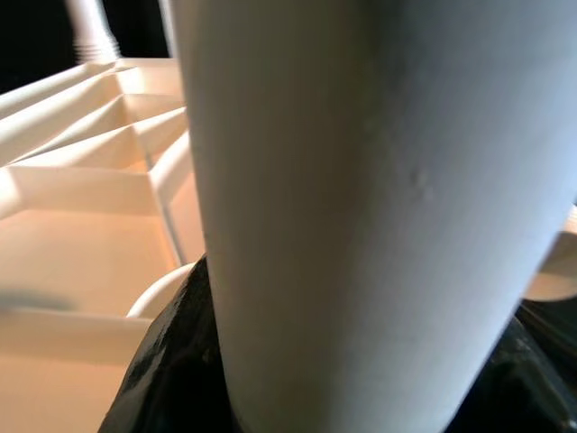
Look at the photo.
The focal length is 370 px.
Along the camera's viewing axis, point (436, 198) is 4.7 cm out.
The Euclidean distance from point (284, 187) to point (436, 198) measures 2.0 cm.
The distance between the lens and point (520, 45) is 3.9 cm.
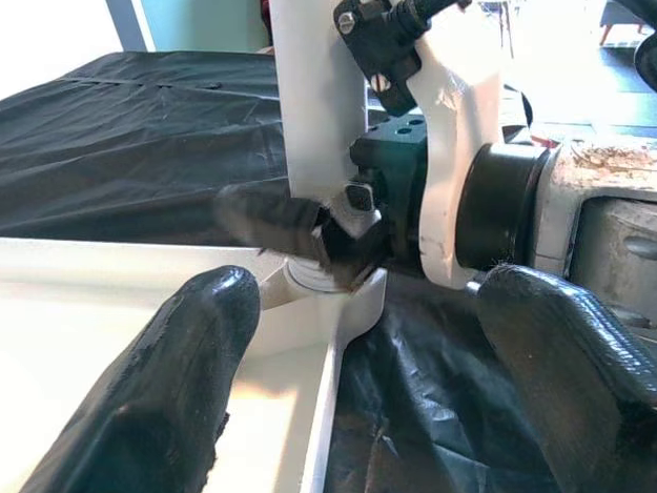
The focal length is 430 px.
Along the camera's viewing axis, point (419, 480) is 17.0 cm out.
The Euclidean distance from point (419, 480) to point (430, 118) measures 13.8 cm.
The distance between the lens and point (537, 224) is 12.4 cm.
